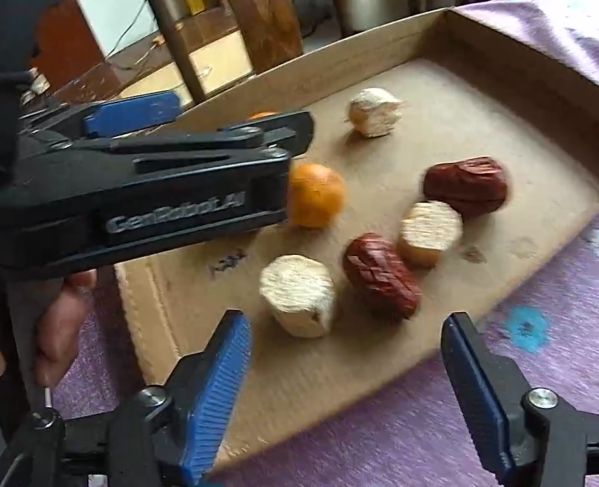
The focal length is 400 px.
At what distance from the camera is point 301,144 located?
162 millimetres

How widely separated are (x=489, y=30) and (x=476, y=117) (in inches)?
3.23

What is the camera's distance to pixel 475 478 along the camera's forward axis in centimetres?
13.4

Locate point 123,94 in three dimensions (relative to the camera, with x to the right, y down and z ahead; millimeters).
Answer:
(-750, -600, 1464)

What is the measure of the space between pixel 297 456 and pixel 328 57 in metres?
0.259

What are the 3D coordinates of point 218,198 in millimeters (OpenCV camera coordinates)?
(-21, -12, 103)

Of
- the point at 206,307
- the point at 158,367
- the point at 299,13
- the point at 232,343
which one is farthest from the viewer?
the point at 299,13

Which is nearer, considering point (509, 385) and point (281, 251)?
point (509, 385)

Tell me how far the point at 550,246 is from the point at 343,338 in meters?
0.120

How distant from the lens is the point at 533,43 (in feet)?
0.950

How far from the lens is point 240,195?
106mm

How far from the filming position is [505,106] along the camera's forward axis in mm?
245

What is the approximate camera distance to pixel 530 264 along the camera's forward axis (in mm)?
181

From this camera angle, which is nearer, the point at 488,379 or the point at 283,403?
the point at 488,379

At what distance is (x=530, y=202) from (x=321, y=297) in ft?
0.436

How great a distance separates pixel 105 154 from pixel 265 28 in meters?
0.734

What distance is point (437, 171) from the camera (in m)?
0.196

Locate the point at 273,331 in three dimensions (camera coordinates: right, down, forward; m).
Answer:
(-0.013, 0.043, 0.193)

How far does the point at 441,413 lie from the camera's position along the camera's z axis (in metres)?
0.155

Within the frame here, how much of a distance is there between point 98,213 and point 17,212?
2.0 centimetres

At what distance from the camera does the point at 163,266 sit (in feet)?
0.764

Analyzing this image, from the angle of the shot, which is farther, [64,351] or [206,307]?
[206,307]

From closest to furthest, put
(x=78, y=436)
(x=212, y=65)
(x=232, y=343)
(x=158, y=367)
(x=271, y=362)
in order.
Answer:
(x=78, y=436), (x=232, y=343), (x=158, y=367), (x=271, y=362), (x=212, y=65)
